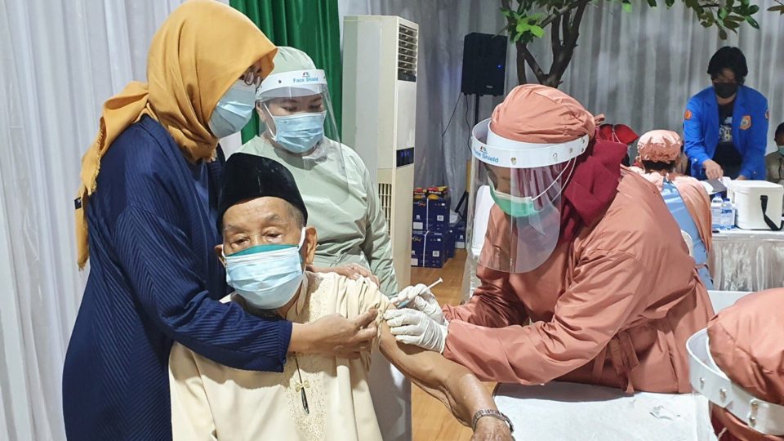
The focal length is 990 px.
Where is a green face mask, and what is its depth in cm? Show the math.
Position in the image: (514, 204)
Opposite edges: (490, 194), (537, 212)
Apparent span = √((537 − 490)² + (212 − 194)²) = 50 px
Actual span ≈ 10.4 cm
Depth = focal length × actual span ÷ apparent span = 990 × 10.4 ÷ 50 = 205.9 cm
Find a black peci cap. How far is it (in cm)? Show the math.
Position in the image: (256, 183)
Opposite edges: (221, 181), (296, 185)
Apparent span = √((296 − 221)² + (185 − 181)²) = 75 px
Actual span ≈ 14.2 cm
Depth = focal length × actual span ÷ apparent span = 990 × 14.2 ÷ 75 = 187.4 cm
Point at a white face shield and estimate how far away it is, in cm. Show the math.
Position in the image: (517, 198)
Opposite edges: (505, 271), (525, 144)
Apparent span = √((525 − 505)² + (271 − 144)²) = 129 px
Actual span ≈ 26.4 cm
Depth = focal length × actual span ÷ apparent span = 990 × 26.4 ÷ 129 = 202.6 cm
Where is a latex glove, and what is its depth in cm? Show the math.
Position in the image: (416, 329)
Opposite edges: (384, 314), (446, 341)
Apparent span = √((446 − 384)² + (341 − 314)²) = 68 px
Actual span ≈ 13.2 cm
Depth = focal length × actual span ÷ apparent span = 990 × 13.2 ÷ 68 = 192.2 cm
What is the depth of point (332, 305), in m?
1.967
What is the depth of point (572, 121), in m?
1.951
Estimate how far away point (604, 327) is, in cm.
190.9
